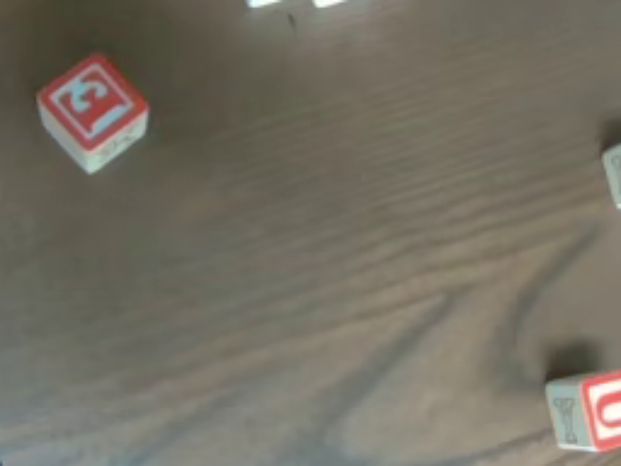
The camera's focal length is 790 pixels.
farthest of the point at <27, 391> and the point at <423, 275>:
the point at <423, 275>
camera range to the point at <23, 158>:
324 millimeters
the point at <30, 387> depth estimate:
308 millimeters
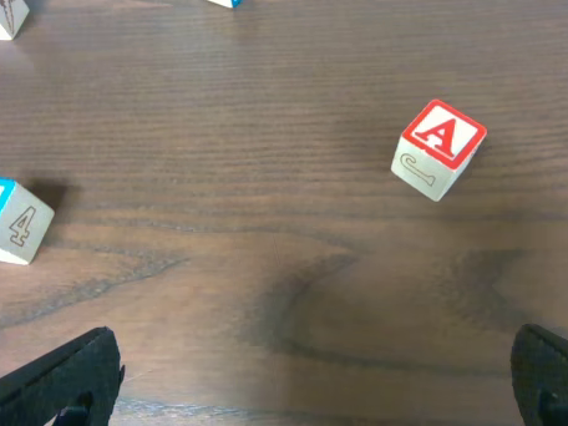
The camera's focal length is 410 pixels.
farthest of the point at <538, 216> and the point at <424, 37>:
the point at <424, 37>
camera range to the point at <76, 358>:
84 millimeters
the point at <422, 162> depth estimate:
182 millimeters
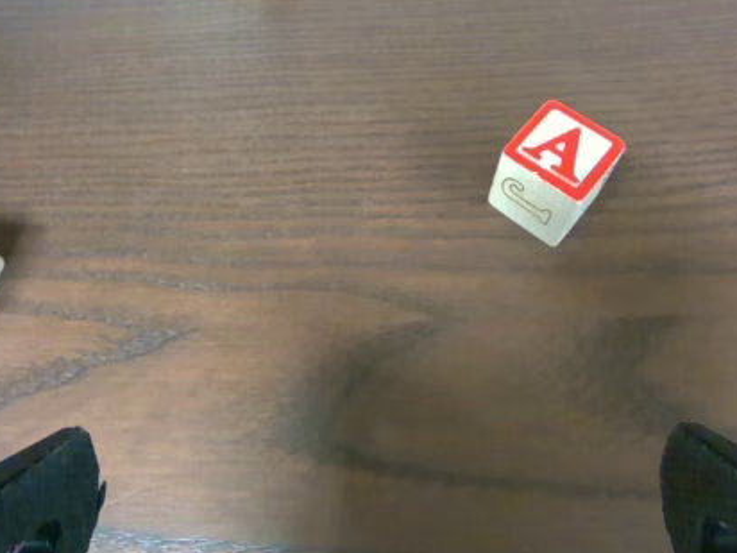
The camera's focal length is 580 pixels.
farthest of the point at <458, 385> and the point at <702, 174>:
the point at <702, 174>
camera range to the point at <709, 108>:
224 millimeters
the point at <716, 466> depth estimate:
79 millimeters
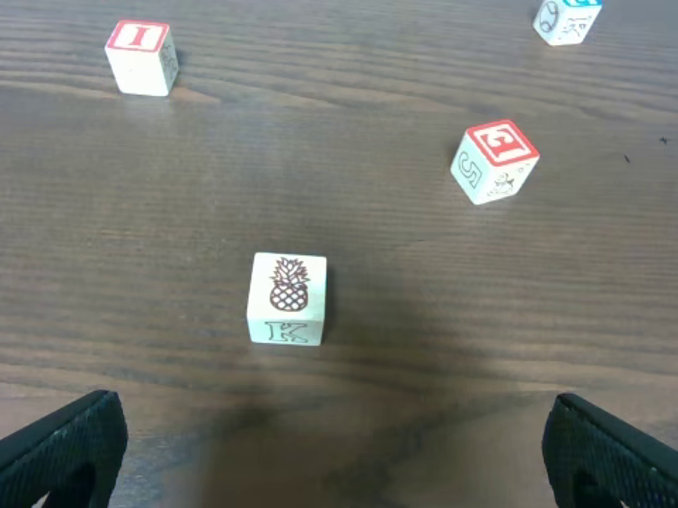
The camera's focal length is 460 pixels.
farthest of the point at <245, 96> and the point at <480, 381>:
the point at <245, 96>
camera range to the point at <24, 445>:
68 millimeters
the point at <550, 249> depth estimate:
246 millimeters
